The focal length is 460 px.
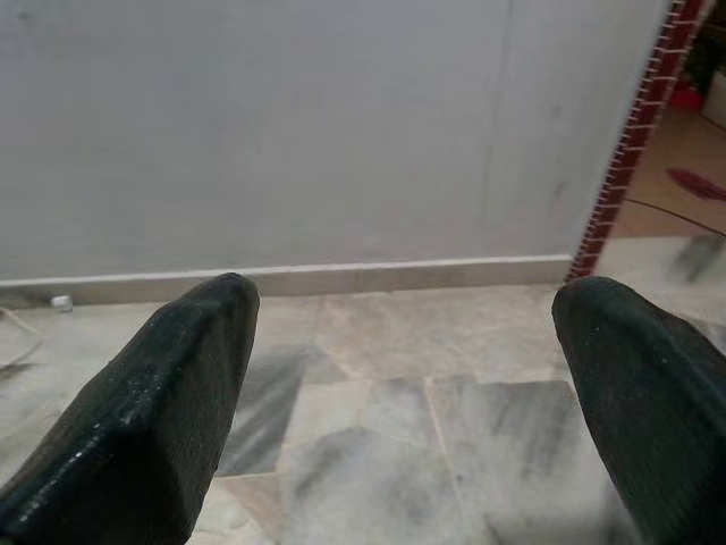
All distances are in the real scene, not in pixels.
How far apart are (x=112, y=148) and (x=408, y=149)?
60.5 centimetres

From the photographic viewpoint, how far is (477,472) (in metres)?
0.834

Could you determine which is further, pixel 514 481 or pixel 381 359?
pixel 381 359

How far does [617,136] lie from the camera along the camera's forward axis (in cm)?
99.4

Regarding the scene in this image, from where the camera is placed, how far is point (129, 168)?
0.951 m

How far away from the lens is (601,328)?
0.082 m

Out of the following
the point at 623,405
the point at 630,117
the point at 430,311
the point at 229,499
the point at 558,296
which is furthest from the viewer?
the point at 430,311

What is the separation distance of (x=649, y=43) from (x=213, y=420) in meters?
1.103

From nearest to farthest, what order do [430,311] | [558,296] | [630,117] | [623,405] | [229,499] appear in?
[623,405]
[558,296]
[229,499]
[630,117]
[430,311]

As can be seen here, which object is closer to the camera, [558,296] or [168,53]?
[558,296]

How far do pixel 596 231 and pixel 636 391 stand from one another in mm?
1192

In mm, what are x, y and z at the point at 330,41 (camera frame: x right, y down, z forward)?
(-59, -419, 858)

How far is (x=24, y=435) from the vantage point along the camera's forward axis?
863 mm

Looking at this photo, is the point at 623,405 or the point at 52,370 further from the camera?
the point at 52,370

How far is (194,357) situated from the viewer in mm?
67

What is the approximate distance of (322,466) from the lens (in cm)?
84.1

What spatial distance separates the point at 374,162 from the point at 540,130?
1.190ft

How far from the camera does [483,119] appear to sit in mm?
960

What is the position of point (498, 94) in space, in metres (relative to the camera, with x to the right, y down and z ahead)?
(0.277, -0.348, 0.934)

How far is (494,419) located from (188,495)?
93.0 cm

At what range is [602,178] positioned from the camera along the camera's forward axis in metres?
1.057

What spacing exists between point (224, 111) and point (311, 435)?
65.4cm

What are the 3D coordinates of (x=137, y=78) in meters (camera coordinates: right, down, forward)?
(-0.423, -0.352, 0.864)
